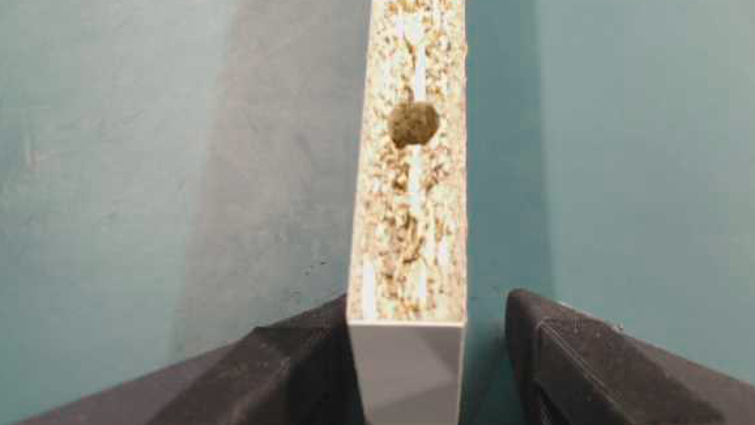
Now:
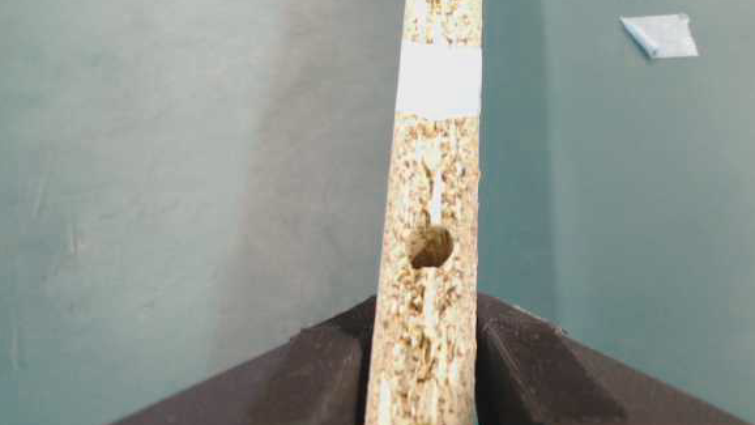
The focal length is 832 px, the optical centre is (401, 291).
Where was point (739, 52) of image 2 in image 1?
out of view
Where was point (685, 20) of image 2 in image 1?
out of view
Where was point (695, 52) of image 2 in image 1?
out of view
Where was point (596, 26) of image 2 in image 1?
out of view
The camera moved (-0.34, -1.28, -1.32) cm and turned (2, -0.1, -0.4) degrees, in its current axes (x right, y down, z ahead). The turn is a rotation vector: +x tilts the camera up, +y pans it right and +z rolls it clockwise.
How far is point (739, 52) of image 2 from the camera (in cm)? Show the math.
Same point in image 1: out of view, so can't triangulate
Estimated depth ≈ 22.7 cm
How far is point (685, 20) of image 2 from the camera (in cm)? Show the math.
Same point in image 1: out of view, so can't triangulate
Estimated depth ≈ 23.6 cm
